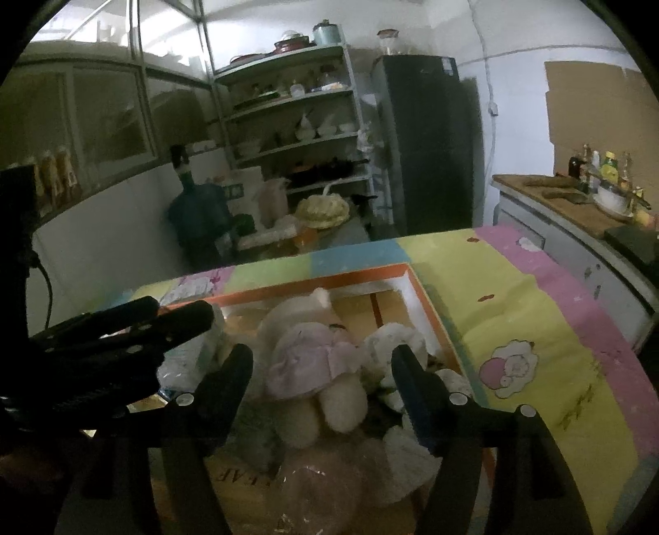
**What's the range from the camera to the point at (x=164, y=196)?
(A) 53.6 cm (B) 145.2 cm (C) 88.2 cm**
(C) 88.2 cm

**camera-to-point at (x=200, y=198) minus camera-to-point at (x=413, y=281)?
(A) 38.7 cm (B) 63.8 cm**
(B) 63.8 cm

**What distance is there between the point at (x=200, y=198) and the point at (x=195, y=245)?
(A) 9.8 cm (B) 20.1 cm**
(B) 20.1 cm

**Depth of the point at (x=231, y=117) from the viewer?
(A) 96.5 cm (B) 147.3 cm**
(B) 147.3 cm

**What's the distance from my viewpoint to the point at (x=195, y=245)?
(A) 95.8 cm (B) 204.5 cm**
(A) 95.8 cm

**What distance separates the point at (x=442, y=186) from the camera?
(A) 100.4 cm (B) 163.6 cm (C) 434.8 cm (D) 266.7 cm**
(B) 163.6 cm

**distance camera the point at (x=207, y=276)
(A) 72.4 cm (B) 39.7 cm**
(B) 39.7 cm

